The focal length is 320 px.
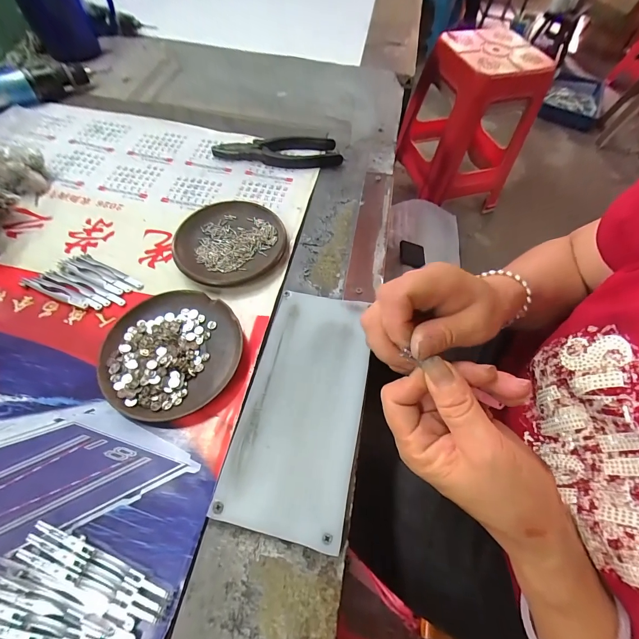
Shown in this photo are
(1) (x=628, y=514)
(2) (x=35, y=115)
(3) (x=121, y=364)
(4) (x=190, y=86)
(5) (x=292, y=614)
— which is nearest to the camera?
(1) (x=628, y=514)

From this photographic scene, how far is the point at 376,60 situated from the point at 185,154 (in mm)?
405

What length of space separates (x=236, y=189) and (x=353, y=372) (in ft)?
0.914

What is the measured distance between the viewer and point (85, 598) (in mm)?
199

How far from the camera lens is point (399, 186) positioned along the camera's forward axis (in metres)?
1.420

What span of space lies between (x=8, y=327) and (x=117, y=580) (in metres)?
0.241

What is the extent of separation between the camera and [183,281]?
12.73 inches

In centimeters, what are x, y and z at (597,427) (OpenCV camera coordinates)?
(18.9, 7.4, 21.9)

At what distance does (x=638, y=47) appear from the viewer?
5.070ft

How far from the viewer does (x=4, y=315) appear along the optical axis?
0.985 ft

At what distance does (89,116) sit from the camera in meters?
0.470

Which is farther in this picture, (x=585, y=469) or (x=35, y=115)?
(x=35, y=115)

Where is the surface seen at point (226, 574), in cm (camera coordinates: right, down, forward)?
(-6.2, 17.0, 21.4)

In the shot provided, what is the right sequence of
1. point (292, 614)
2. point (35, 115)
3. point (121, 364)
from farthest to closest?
point (35, 115)
point (121, 364)
point (292, 614)

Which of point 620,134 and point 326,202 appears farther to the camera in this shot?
point 620,134

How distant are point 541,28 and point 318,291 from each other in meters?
2.495

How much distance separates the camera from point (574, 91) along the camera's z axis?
1.773m

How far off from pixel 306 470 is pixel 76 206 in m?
0.393

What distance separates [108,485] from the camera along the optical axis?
236mm

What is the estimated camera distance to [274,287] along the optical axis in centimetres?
32.5

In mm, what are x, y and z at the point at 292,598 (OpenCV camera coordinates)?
(-17, 181, 208)

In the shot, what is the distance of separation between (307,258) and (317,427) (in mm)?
179

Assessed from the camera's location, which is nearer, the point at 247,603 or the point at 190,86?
the point at 247,603
